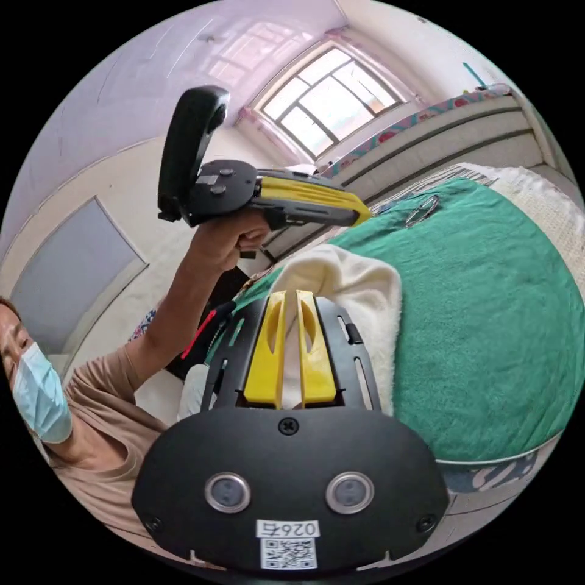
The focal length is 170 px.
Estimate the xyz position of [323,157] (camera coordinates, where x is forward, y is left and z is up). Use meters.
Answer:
(2.605, -0.587, 2.630)

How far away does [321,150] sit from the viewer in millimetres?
2605

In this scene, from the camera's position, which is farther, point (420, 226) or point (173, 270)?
point (173, 270)

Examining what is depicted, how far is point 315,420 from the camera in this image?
4.6cm

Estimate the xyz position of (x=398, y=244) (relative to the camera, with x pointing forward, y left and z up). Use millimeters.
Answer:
(398, -286, 139)

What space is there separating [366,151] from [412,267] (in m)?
1.25

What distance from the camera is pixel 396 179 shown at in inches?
39.82

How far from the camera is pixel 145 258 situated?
1246mm

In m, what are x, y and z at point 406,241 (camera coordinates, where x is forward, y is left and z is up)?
(0.379, -0.298, 0.142)

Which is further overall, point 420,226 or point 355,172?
point 355,172

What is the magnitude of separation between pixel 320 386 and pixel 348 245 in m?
0.63

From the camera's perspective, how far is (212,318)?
3.174 ft

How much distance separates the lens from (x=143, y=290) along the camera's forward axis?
1.19 metres

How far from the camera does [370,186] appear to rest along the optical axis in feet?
3.75

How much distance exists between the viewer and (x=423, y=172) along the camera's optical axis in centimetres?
86.6

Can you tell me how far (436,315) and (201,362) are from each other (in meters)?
1.03

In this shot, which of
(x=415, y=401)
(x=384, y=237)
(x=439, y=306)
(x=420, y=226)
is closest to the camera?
(x=415, y=401)

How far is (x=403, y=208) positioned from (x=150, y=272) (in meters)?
1.90

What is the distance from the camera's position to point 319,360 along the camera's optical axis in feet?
0.24

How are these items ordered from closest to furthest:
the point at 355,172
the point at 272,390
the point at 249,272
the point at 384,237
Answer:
1. the point at 272,390
2. the point at 384,237
3. the point at 355,172
4. the point at 249,272

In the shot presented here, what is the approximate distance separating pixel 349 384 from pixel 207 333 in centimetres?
103.4

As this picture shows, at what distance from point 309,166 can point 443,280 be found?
3.27m

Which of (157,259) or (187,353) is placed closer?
(187,353)
